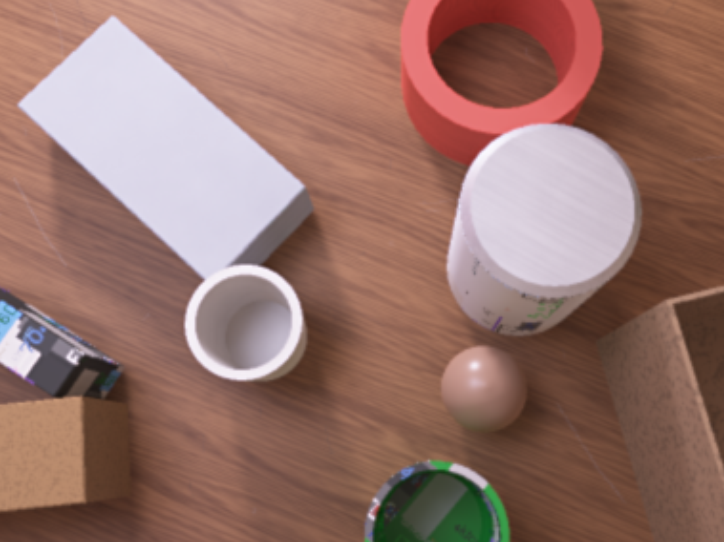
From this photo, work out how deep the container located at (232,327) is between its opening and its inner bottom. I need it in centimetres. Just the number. 5
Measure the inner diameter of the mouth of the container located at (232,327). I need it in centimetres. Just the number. 5
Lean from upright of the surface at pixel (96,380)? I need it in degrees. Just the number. 0
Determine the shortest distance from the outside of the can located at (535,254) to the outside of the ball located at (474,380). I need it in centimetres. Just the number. 1
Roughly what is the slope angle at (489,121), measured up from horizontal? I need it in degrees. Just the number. 1
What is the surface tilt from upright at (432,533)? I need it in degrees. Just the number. 90
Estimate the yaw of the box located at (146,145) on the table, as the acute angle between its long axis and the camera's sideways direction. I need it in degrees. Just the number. 43
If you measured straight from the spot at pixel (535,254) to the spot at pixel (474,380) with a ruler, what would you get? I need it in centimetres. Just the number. 8
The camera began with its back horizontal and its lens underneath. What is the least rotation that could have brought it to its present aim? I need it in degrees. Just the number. 14
